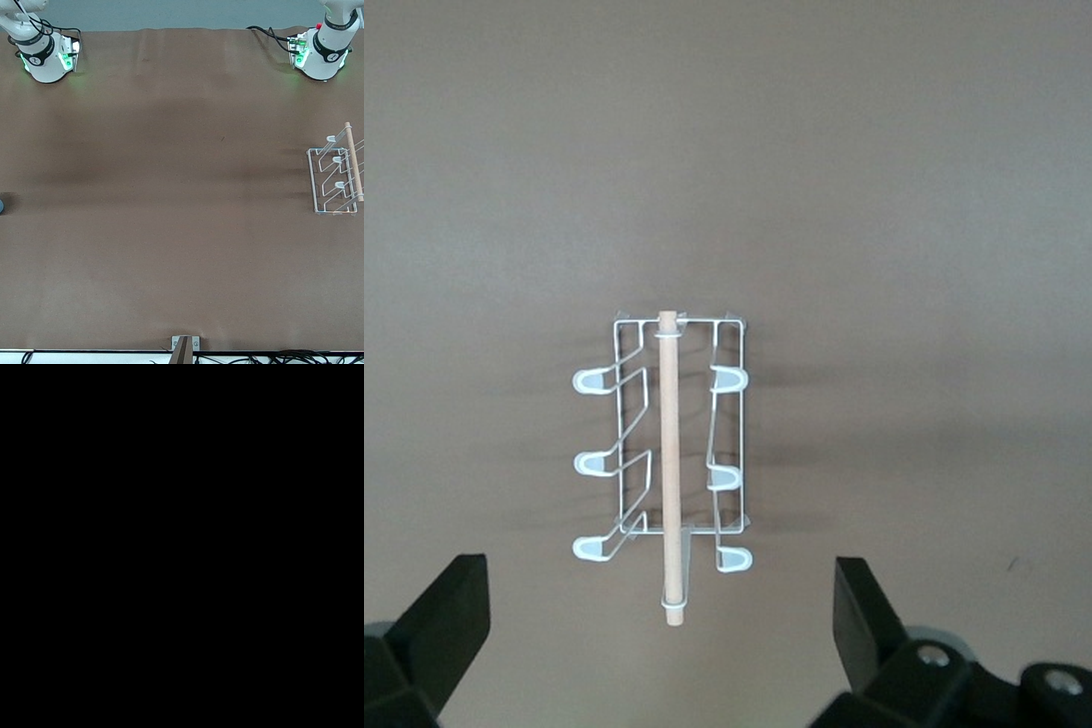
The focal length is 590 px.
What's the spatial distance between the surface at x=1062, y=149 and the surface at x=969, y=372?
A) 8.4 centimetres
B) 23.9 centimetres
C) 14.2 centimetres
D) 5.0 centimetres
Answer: B
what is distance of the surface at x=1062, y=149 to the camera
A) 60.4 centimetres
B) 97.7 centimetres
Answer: A
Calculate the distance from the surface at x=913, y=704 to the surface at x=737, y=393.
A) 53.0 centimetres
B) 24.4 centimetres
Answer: A
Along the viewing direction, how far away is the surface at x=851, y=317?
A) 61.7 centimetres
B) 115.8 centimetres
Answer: A
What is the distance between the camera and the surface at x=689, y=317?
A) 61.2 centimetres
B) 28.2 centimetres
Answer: A
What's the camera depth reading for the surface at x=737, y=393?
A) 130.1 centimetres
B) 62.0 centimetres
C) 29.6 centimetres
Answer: B
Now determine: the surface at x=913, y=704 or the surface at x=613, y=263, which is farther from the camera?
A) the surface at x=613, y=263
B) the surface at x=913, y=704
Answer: A
